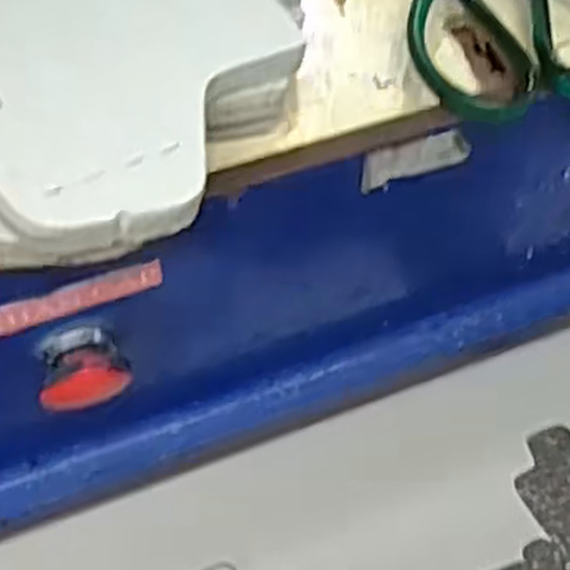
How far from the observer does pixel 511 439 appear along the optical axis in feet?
2.164

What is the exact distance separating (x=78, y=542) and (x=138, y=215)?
0.370 meters

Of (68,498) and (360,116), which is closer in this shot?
(360,116)

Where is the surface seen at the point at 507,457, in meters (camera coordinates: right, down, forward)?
(0.157, 0.122, 0.652)

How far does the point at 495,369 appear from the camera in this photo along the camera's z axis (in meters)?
0.684

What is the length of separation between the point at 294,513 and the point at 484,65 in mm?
349

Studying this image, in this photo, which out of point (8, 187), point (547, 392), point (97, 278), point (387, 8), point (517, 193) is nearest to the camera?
point (8, 187)

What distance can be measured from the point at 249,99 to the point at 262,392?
21.1cm

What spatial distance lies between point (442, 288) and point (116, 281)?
21.9 cm

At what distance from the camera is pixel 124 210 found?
306 mm

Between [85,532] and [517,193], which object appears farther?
[85,532]

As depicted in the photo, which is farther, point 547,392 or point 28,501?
point 547,392

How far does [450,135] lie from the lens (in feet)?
1.293

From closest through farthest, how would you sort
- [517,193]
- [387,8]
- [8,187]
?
[8,187] < [387,8] < [517,193]

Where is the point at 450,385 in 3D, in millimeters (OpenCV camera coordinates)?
(122, 74, 680)

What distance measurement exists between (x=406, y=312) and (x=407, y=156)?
0.164 meters

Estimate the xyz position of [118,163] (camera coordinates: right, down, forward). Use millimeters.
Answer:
(-57, -42, 320)

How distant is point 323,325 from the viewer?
20.21 inches

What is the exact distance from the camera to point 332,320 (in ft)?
1.684

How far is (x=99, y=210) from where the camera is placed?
308 mm

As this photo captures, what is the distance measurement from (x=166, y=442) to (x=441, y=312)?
0.178 m

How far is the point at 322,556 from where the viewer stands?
2.066 feet

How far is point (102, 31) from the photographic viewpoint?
1.182 ft
